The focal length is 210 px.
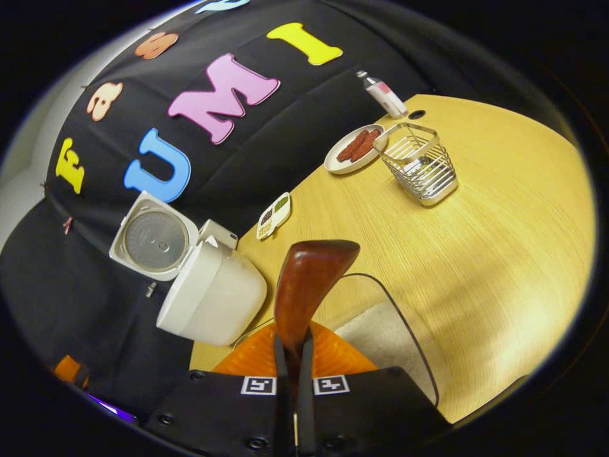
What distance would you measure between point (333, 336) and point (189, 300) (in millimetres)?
293

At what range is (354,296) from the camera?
9.94 inches

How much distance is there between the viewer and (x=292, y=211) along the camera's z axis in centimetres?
58.3

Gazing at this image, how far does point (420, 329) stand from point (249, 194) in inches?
29.71

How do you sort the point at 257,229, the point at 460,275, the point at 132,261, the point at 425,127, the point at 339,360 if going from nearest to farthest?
the point at 339,360 < the point at 460,275 < the point at 425,127 < the point at 132,261 < the point at 257,229

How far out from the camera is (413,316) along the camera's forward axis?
0.585ft

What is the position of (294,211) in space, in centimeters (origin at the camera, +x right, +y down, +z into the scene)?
(-2.7, -5.6, 57.5)

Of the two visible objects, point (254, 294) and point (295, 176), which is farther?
point (295, 176)

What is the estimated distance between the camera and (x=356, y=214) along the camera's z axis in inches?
14.53

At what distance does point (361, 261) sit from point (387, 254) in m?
0.04

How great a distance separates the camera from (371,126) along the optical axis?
475 mm

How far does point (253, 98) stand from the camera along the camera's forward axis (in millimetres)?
559

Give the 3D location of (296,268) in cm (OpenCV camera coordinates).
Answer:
(-0.3, 1.9, 8.4)

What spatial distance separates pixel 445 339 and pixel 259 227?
622 millimetres

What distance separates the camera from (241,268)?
1.149 feet

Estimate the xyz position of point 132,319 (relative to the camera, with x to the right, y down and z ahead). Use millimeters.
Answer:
(-1043, 630, 784)

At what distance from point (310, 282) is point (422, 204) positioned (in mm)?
244

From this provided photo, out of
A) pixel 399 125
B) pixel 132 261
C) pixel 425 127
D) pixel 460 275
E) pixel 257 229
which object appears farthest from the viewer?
pixel 257 229

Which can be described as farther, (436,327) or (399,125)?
(399,125)

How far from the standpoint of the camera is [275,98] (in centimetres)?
57.0

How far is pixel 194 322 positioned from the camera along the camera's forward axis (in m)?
0.30

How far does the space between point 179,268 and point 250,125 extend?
589 millimetres

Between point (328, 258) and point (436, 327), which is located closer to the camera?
point (328, 258)
